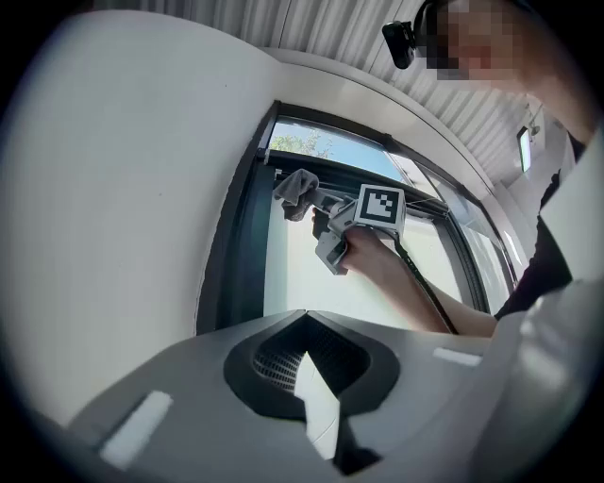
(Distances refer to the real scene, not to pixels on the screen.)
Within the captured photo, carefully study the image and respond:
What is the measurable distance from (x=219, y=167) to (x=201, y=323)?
258mm

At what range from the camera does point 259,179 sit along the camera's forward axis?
323 mm

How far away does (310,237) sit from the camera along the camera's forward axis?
14.91 inches

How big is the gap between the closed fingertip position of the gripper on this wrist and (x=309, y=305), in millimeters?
202

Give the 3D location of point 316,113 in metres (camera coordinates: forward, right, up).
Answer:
(0.876, 0.103, 0.978)

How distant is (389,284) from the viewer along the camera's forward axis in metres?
0.191

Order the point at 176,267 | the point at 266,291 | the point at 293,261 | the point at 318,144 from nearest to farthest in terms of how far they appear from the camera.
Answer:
the point at 176,267 → the point at 266,291 → the point at 293,261 → the point at 318,144

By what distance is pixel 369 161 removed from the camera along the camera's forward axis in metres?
0.821

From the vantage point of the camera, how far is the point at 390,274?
0.190 metres

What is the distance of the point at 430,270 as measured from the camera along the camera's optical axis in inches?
17.23

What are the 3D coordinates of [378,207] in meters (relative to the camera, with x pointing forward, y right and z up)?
(0.189, 0.109, 0.049)

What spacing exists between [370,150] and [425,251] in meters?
0.862

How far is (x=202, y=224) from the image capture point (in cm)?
18.9

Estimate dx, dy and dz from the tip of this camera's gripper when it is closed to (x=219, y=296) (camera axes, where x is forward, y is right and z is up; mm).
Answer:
(72, -129, -27)

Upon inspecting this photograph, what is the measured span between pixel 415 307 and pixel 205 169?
1.232 feet

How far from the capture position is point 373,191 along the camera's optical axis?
19.4cm

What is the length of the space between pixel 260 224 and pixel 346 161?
0.725 metres

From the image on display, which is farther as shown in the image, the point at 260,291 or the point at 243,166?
the point at 243,166

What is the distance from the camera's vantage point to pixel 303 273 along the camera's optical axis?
32.7 centimetres

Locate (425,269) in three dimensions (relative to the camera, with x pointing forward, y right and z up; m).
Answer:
(0.431, 0.452, -0.105)

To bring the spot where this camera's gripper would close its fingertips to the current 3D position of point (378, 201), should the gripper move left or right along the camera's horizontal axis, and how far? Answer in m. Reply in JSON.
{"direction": "right", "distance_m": 0.102}

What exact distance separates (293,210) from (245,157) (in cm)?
22.9

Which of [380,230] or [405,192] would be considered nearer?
[380,230]

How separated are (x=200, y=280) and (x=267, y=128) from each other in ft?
2.035

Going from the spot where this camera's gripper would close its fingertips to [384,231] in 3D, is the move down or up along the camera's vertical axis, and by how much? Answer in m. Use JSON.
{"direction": "up", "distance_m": 0.068}

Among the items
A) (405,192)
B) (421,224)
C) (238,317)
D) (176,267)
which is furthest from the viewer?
(421,224)

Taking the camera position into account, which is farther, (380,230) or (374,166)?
(374,166)
